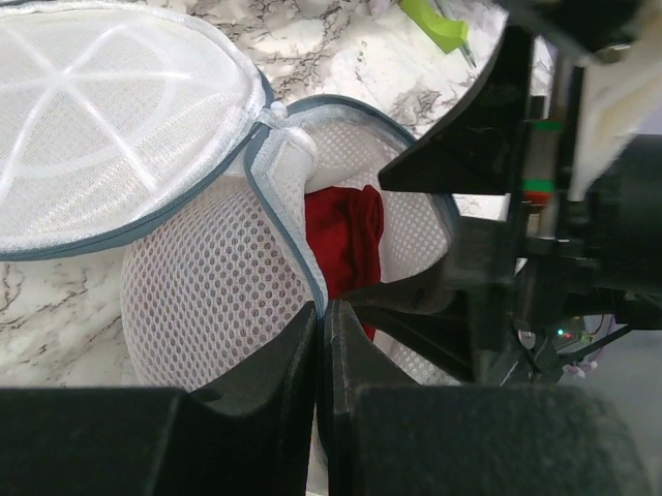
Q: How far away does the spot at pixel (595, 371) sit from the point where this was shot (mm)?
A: 534
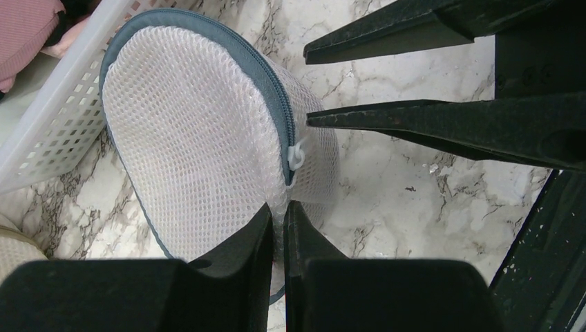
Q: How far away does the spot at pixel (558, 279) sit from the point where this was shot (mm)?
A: 239
